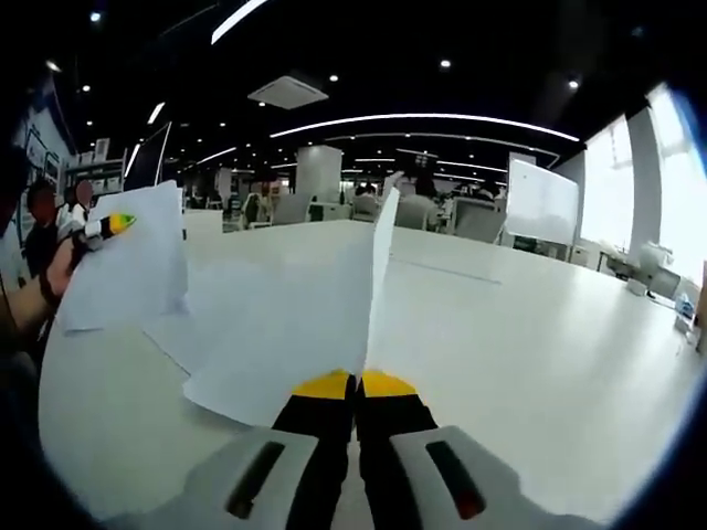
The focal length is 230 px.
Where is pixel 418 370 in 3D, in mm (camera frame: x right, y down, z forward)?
(48, 76, 157)

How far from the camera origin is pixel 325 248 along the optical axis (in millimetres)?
521

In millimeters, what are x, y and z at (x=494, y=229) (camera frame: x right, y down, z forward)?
(678, -190, 969)

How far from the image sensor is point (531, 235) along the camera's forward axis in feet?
4.89

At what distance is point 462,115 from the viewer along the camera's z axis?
3.05 m

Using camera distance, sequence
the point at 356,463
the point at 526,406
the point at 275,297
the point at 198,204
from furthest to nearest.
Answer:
the point at 198,204 → the point at 275,297 → the point at 526,406 → the point at 356,463

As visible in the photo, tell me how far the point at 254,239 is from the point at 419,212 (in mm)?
2031

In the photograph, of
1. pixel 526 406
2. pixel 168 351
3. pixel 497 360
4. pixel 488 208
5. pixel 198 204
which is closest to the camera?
pixel 526 406

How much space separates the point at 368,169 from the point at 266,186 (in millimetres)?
2438

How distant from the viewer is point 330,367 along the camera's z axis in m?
0.16

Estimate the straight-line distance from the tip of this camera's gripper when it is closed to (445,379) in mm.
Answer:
64

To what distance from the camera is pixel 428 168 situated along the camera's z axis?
2.83m

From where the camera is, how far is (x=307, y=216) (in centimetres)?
243.0

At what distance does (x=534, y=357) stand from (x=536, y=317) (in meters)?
0.11

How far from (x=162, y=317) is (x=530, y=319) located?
0.43 metres

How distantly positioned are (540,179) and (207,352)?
2.18 meters

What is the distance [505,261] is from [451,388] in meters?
0.57

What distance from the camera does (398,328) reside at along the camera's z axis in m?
0.22

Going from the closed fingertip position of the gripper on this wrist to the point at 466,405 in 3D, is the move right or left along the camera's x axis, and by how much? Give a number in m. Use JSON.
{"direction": "right", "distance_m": 0.062}

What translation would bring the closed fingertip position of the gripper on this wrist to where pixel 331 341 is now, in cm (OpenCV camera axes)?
(-3.0, 0.6, 5.9)

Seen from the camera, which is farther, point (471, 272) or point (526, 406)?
point (471, 272)

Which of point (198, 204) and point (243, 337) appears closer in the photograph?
point (243, 337)

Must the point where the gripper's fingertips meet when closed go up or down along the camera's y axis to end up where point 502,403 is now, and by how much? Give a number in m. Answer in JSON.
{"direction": "down", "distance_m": 0.037}

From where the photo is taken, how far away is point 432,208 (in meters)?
2.37

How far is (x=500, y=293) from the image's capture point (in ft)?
1.04

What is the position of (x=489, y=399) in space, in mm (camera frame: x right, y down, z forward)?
(93, 90, 121)
